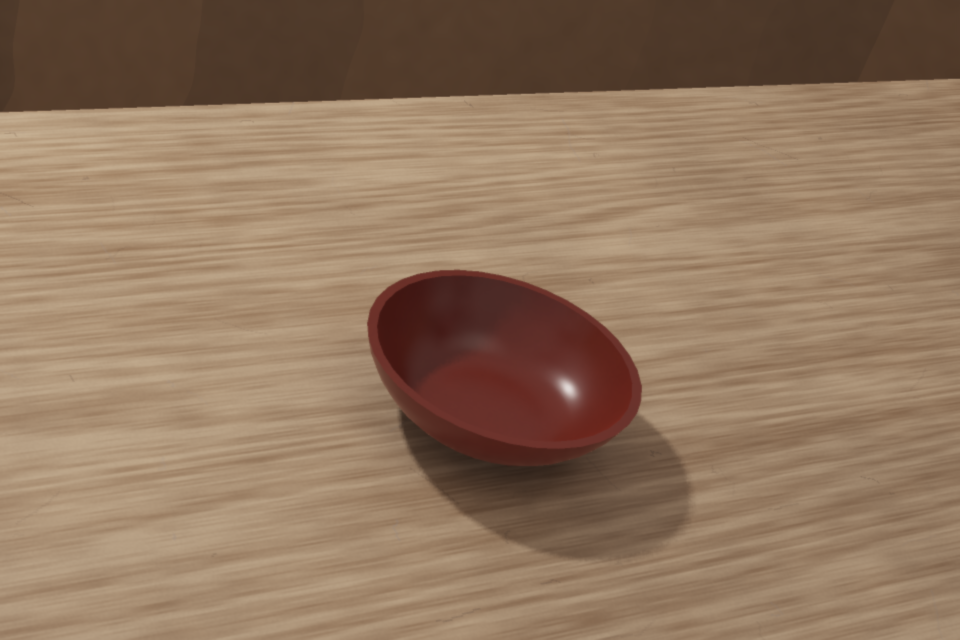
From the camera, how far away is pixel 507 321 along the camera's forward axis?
0.646 m

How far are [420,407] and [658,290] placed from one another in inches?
6.14

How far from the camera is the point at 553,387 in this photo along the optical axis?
0.638m

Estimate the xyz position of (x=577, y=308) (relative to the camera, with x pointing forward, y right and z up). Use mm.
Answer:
(644, 30, 4)

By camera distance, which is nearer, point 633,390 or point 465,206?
point 633,390

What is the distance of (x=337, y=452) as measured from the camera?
1.940 ft

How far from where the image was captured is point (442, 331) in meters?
0.639

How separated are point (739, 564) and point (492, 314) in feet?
0.363

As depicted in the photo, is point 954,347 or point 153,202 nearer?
point 153,202

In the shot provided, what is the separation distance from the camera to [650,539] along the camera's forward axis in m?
0.600

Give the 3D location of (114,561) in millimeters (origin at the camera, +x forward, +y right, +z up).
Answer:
(530, -93, -62)

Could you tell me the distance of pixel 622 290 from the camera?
2.315 ft

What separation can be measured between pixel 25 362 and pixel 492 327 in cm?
14.5

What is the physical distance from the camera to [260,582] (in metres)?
0.539

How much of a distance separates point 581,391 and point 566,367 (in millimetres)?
11

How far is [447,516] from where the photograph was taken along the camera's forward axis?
582 millimetres

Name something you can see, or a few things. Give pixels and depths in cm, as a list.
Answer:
- bowl (501, 367): 64.1 cm

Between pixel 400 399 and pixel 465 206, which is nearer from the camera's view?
pixel 400 399
